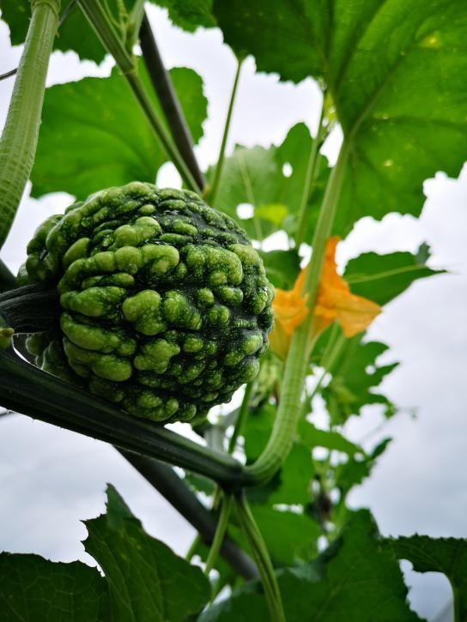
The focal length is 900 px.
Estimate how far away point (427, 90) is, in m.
0.73
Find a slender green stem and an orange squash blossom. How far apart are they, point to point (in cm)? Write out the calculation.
Slender green stem: pixel (300, 338), depth ≈ 69.5 cm
Orange squash blossom: pixel (324, 305), depth ≈ 70.3 cm
Difference in the image plane ≈ 3.2 cm
Depth difference = 70.3 - 69.5 = 0.8 cm
Straight-line distance = √(difference in the image plane² + depth difference²) = √(3.2² + 0.8²) = 3.3 cm
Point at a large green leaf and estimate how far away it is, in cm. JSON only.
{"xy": [106, 134], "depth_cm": 81.8}
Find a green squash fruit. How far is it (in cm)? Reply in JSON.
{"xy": [154, 300], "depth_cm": 49.6}
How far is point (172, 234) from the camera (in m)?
0.51
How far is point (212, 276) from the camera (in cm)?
51.2
